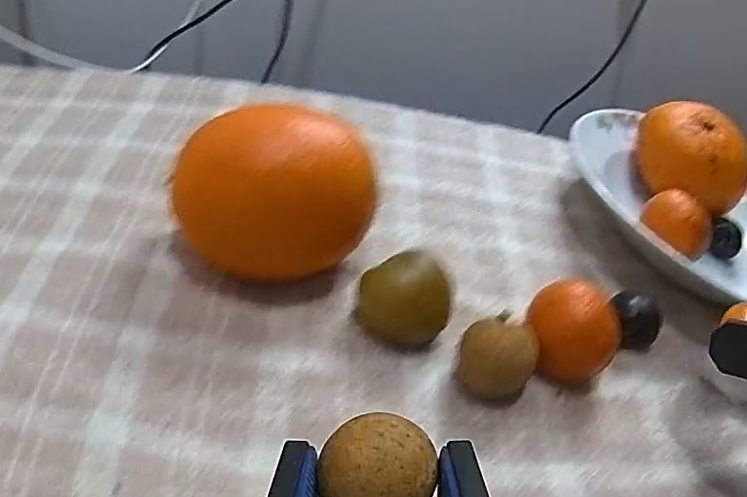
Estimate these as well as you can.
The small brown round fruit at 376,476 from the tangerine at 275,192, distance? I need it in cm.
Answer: around 10.8 centimetres
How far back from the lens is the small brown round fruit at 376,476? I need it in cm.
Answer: around 10.6 centimetres
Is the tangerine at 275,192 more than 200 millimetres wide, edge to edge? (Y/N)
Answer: N
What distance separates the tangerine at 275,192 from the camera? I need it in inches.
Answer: around 7.2 inches
